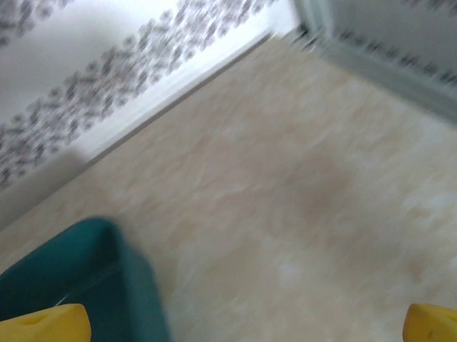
how far ahead of the gripper tips is the teal container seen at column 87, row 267 along its axis
Use mm. Just the number.
Answer:
190
What lateral offset do the fingertips have to make up to be aligned with the teal container in mm?
Answer:
left by 157
